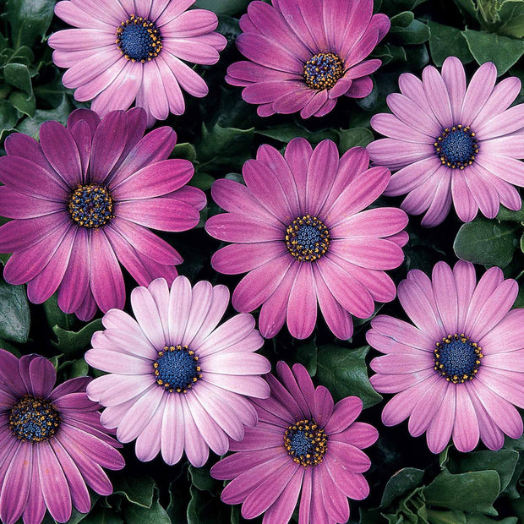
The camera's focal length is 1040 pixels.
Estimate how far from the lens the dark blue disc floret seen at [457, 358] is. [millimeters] 323 millimeters
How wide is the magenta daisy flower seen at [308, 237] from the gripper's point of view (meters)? 0.063 meters
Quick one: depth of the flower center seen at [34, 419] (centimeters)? 31.1 centimeters
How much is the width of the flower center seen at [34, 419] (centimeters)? 1.5 centimeters
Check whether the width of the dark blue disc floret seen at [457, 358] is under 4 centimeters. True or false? true
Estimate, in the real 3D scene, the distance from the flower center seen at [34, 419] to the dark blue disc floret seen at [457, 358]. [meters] 0.131 meters
